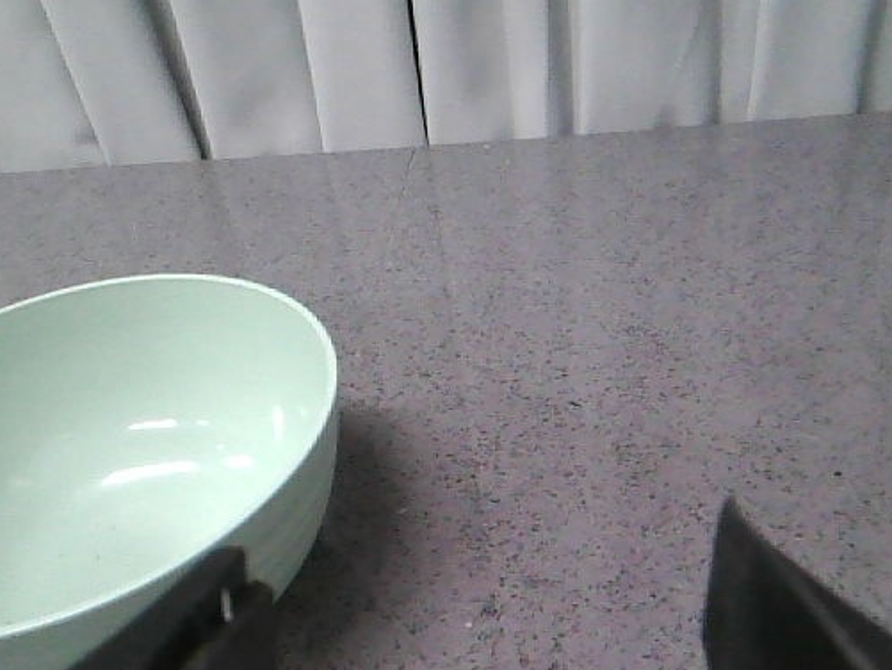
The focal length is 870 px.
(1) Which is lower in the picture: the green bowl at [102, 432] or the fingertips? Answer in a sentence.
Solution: In the picture, the fingertips appear lower than the green bowl at [102, 432].
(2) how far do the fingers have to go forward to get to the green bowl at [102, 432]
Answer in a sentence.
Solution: To be level with the green bowl at [102, 432], the gripper must still advance 27.3cm.
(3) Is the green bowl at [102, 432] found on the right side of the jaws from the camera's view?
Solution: nope
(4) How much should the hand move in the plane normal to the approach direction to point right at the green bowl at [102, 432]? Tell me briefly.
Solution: The gripper should go 17.4cm to the left and 10.3cm down.
